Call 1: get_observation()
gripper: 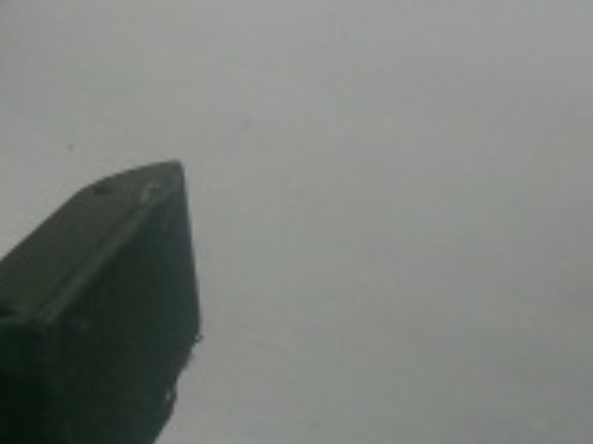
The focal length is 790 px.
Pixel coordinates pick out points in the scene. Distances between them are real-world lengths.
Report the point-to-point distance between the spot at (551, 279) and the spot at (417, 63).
About 2.7in, straight-line.
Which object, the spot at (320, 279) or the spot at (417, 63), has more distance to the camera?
The farther one is the spot at (417, 63).
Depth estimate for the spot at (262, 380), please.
6.4in.
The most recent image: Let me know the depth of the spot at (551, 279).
The spot at (551, 279) sits about 6.4in away.
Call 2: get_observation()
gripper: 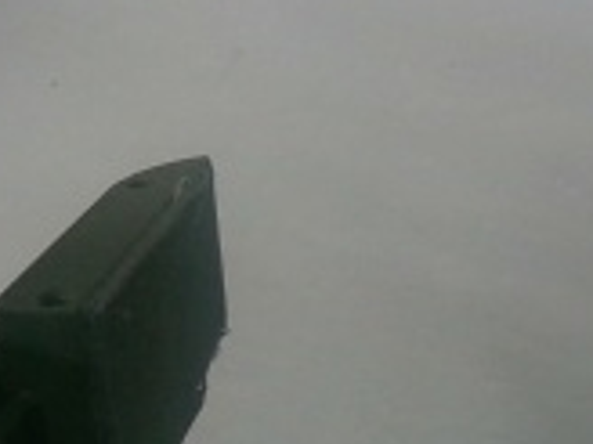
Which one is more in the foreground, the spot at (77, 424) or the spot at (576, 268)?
the spot at (77, 424)
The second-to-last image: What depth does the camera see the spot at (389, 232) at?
About 6.9in.
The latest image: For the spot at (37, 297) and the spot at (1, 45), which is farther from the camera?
The spot at (1, 45) is further.
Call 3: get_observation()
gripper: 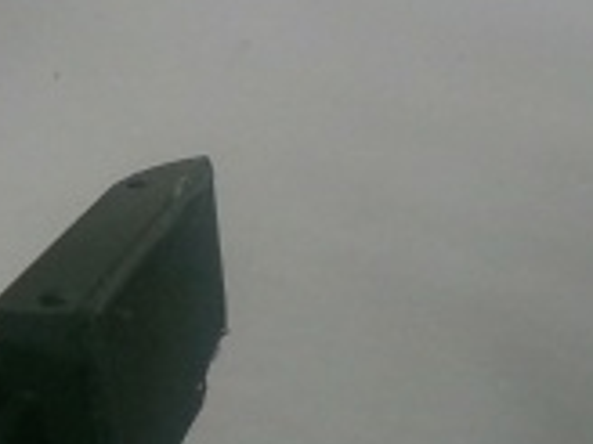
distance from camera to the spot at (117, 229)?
Around 3.3in.
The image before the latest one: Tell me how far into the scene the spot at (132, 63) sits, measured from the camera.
The spot at (132, 63) sits about 7.5in away.
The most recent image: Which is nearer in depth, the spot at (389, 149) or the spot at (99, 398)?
The spot at (99, 398) is closer.
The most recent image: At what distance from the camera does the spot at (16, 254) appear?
Roughly 6.6in.
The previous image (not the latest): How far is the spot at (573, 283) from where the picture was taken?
Close to 5.7in.
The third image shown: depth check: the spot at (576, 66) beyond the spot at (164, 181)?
Yes.
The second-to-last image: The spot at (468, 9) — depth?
The camera is 7.1in from the spot at (468, 9).
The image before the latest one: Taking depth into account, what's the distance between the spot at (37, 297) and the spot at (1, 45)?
Roughly 5.7in.
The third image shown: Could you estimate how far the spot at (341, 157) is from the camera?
The spot at (341, 157) sits about 6.5in away.
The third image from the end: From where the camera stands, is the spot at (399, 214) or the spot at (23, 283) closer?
It looks like the spot at (23, 283) is nearer.
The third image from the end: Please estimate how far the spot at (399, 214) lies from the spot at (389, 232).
Roughly 0.2in.
